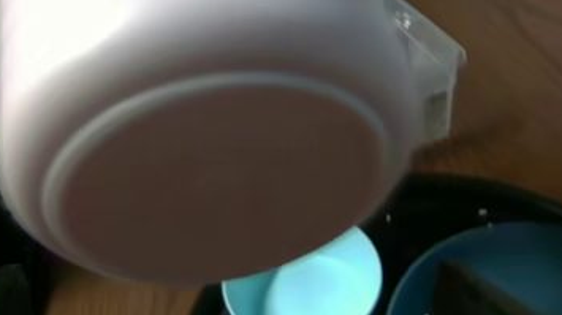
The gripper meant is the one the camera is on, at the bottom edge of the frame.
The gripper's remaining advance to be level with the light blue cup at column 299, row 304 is 24.5 centimetres.
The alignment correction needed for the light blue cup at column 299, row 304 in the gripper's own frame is 5.8 centimetres right and 24.0 centimetres down.
